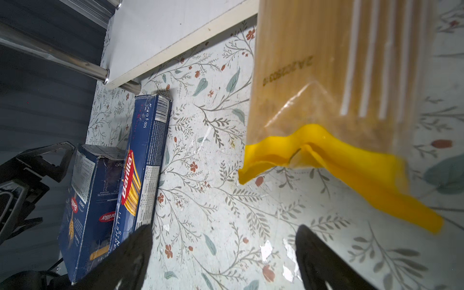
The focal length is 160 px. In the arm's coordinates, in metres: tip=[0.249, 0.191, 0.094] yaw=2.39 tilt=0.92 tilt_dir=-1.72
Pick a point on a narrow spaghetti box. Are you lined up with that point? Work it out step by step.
Narrow spaghetti box: at (148, 129)
Going straight down, the gripper lands at: (273, 214)
Gap right in the image ≈ -0.180 m
Gap up in the image ≈ 0.107 m
Image right, in the arm's axes = (cos(yaw), sin(yaw)) = (cos(2.39), sin(2.39)) = (-0.731, 0.683)
Image up, in the arm's axes = (-sin(yaw), cos(yaw)) = (-0.683, -0.731)
Move = gap right × image right + gap up × image up = -0.180 × (-0.731, 0.683) + 0.107 × (-0.683, -0.731) = (0.058, -0.201) m
New position = tip + move = (0.249, 0.191) + (0.058, -0.201) = (0.307, -0.010) m
Distance to move = √(0.058² + (-0.201)²) = 0.209 m
Lined up (within 0.02 m)? 0.209 ≥ 0.02, so no
